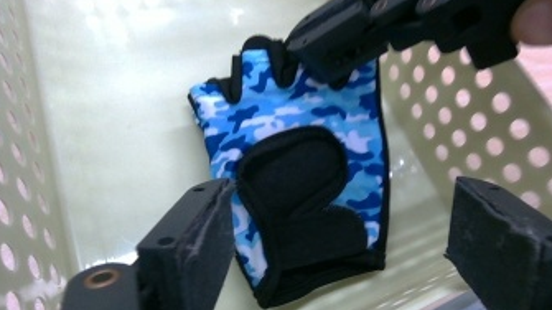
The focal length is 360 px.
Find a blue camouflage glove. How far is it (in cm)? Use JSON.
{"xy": [294, 132], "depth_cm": 16.8}
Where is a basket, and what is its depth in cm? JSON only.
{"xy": [93, 48], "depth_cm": 20.3}
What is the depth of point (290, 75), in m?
0.173
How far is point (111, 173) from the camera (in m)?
0.176
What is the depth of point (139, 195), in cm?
17.5
